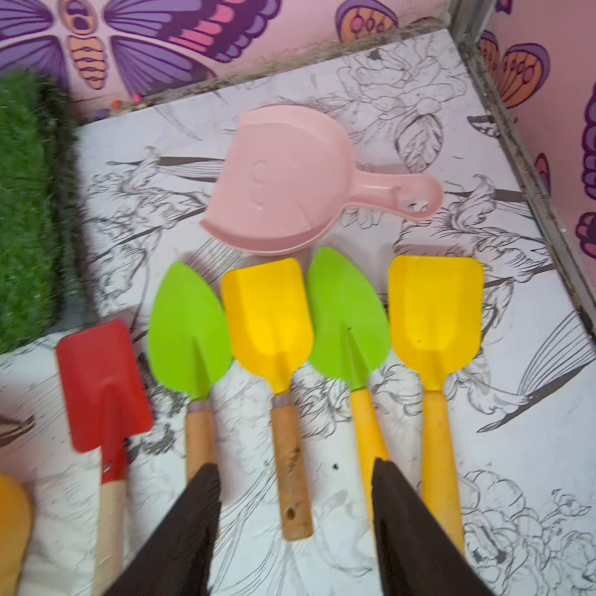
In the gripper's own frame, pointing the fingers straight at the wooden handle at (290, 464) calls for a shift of 5 millimetres left and 118 millimetres down.
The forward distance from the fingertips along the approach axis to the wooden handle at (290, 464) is 97 millimetres.
